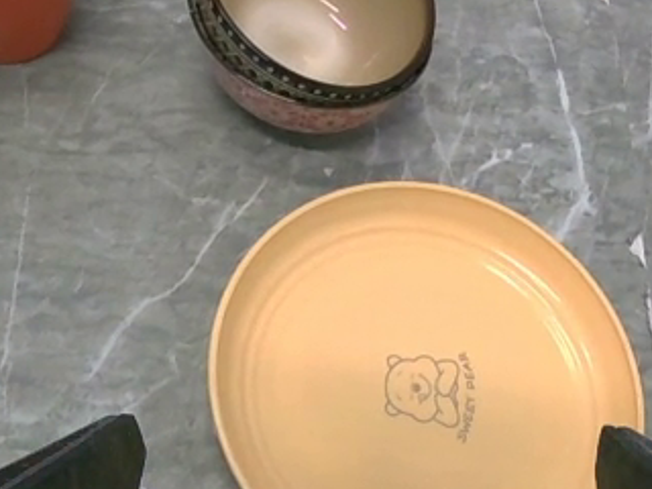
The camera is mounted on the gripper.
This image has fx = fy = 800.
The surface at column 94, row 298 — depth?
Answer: 35.9 centimeters
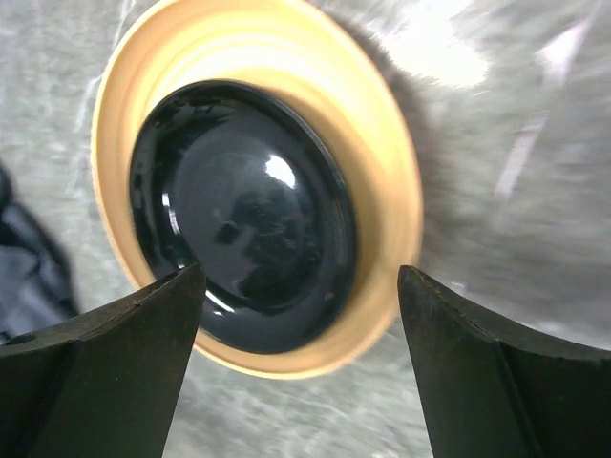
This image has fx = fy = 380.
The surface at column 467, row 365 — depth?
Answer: 8.2 centimeters
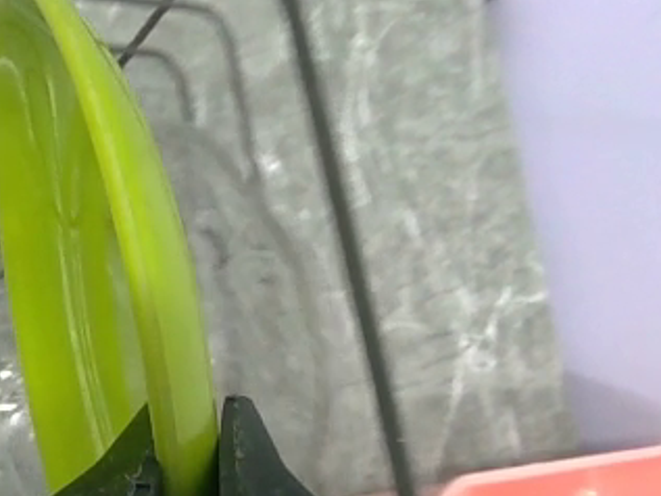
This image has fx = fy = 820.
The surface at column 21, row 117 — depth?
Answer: 20.2 centimeters
